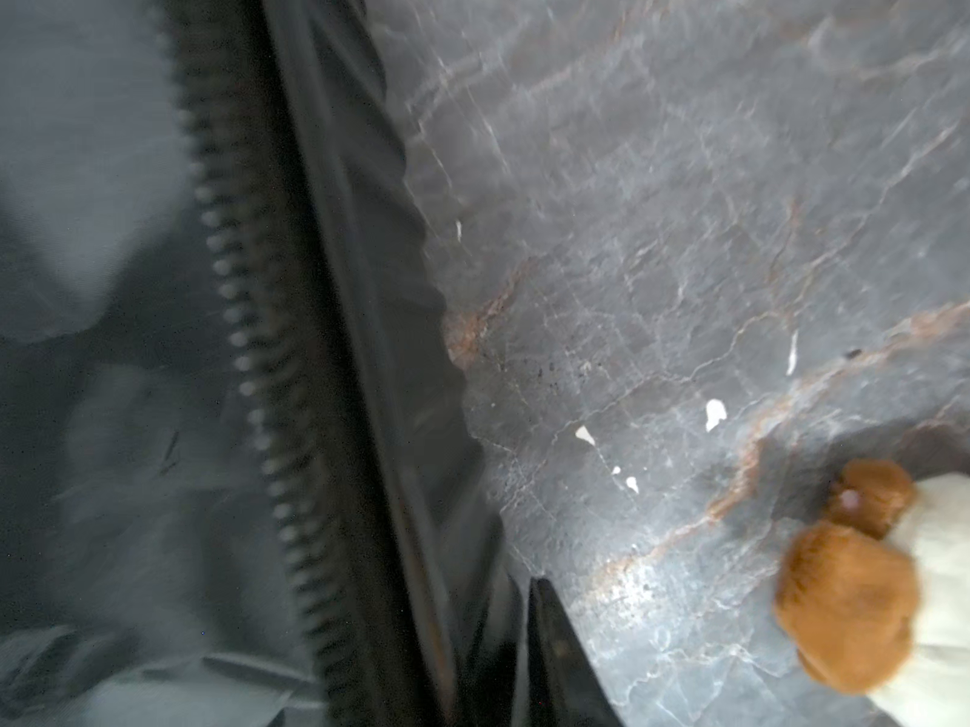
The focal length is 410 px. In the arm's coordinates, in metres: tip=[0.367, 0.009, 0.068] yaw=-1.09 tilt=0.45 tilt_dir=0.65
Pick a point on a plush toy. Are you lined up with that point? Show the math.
Plush toy: pixel (930, 589)
Spot straight below the gripper: (517, 505)
Gap right in the picture: about 0.117 m
Gap up in the picture: about -0.007 m
Picture right, in the arm's axes = (cos(yaw), sin(yaw)) = (cos(-1.09), sin(-1.09)) = (0.462, -0.887)
Picture up, in the arm's axes = (-sin(yaw), cos(yaw)) = (0.887, 0.462)
Move = gap right * picture right + gap up * picture up = 0.117 * (0.462, -0.887) + (-0.007) * (0.887, 0.462) = (0.048, -0.107) m
Goal = tip + move = (0.367, 0.009) + (0.048, -0.107) = (0.415, -0.098) m
Distance to move = sqrt(0.048^2 + (-0.107)^2) = 0.117 m
Lined up (within 0.02 m)? 0.117 >= 0.02, so no
